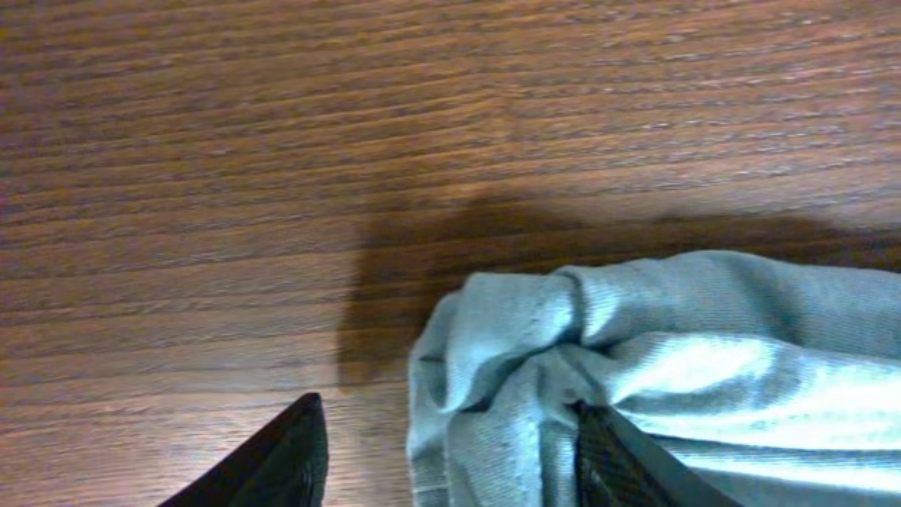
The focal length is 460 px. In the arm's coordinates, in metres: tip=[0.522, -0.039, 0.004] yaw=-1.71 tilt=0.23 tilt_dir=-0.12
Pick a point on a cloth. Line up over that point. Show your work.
Cloth: at (734, 345)
Spot straight below the gripper: (447, 416)
Gap right in the image ≈ 0.055 m
Gap up in the image ≈ 0.019 m
Image right, in the arm's axes = (cos(yaw), sin(yaw)) = (cos(-1.71), sin(-1.71)) = (-0.139, -0.990)
Image up, in the arm's axes = (-sin(yaw), cos(yaw)) = (0.990, -0.139)
Move = gap right × image right + gap up × image up = 0.055 × (-0.139, -0.990) + 0.019 × (0.990, -0.139) = (0.011, -0.057) m
Goal = tip + move = (0.522, -0.039) + (0.011, -0.057) = (0.533, -0.096) m
Length of the move = √(0.011² + (-0.057)²) = 0.058 m
Lined up already (within 0.02 m)? 0.058 ≥ 0.02, so no
